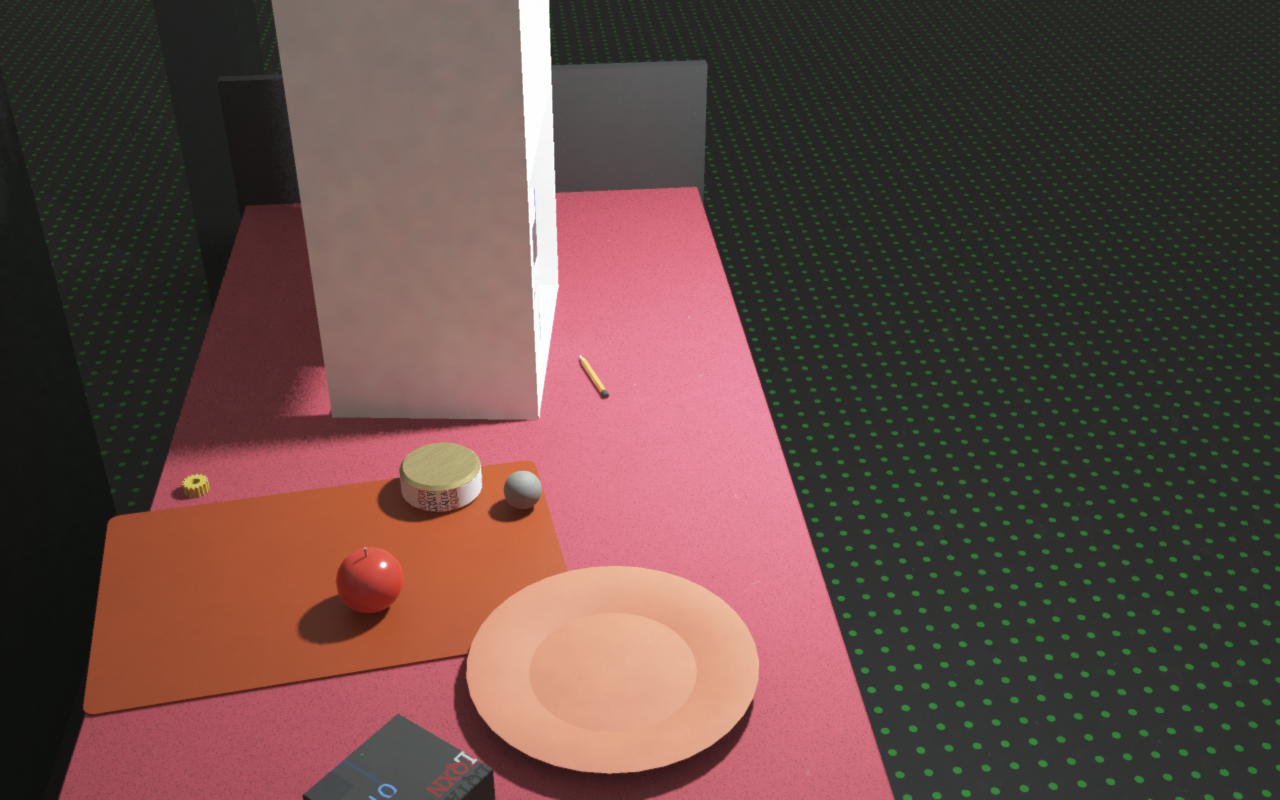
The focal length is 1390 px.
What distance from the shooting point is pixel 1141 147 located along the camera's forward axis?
12.778ft

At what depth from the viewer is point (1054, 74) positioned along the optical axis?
438.3 centimetres

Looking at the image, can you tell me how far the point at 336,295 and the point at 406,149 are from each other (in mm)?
194

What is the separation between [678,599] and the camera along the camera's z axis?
1.31m

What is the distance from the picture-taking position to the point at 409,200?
144.3cm

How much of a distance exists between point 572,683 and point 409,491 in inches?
12.38

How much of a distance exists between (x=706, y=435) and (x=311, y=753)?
1.934ft

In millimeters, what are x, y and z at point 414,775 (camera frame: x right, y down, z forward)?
(-176, 292, 1078)

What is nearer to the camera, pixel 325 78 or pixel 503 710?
pixel 503 710

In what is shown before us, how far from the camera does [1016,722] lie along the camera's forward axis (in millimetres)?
2073

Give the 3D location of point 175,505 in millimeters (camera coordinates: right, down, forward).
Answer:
(-488, 111, 1456)

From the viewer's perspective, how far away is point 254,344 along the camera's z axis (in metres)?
1.73

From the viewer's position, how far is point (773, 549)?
1.40m

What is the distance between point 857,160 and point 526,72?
7.438 feet

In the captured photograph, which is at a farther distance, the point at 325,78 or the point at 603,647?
the point at 325,78

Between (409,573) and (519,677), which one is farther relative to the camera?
(409,573)

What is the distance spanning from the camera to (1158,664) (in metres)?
2.18
